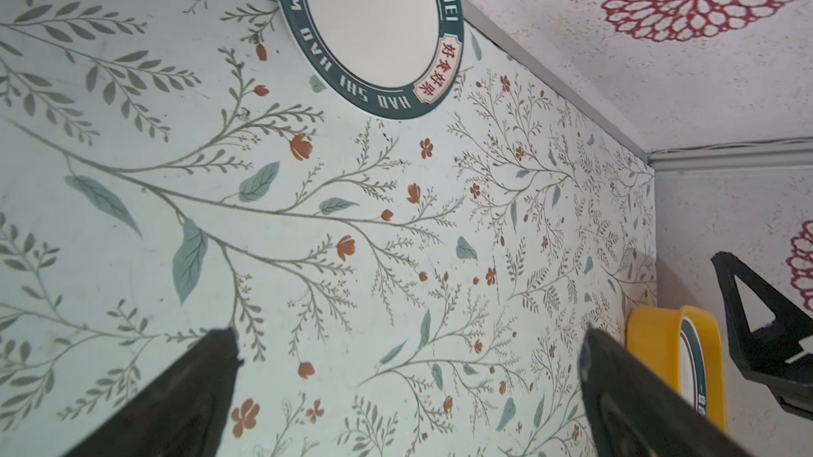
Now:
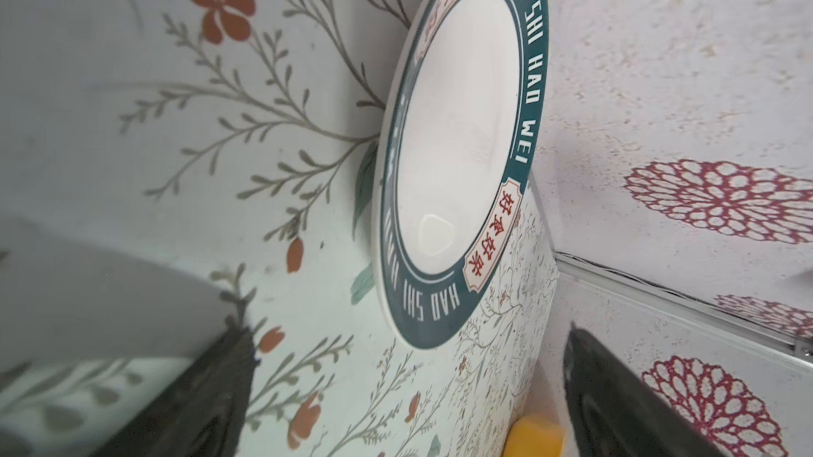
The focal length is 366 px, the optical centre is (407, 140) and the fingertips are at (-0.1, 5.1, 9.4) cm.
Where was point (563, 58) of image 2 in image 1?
out of view
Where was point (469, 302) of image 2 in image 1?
[421, 108]
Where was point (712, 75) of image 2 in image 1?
out of view
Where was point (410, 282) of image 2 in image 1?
[350, 80]
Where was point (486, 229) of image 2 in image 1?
[433, 69]
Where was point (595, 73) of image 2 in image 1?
out of view
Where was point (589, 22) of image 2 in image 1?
out of view
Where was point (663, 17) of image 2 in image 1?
out of view
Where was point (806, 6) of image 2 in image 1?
out of view
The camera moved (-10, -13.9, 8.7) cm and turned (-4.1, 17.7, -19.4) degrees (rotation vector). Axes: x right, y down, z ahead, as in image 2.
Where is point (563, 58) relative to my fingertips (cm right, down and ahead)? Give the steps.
In image 1: out of view, so can't triangulate
Estimated depth ≈ 26.2 cm
Right of the camera ≈ 11.3 cm
Down from the camera ≈ -5.5 cm
From the fingertips = (right, down, depth) - fingertips = (11.3, -5.5, 26.2) - (-0.1, 5.1, 9.4) = (11.4, -10.6, 16.8) cm
Would closing now pinch that exact spot? no
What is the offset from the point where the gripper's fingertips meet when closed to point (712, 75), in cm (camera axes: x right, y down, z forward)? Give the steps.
In image 1: out of view, so can't triangulate
Estimated depth ≈ 22.1 cm
Right of the camera ≈ 18.6 cm
Down from the camera ≈ -3.7 cm
From the fingertips = (right, down, depth) - fingertips = (18.6, -3.7, 22.1) - (-0.1, 5.1, 9.4) = (18.7, -8.8, 12.7) cm
Would closing now pinch that exact spot? no
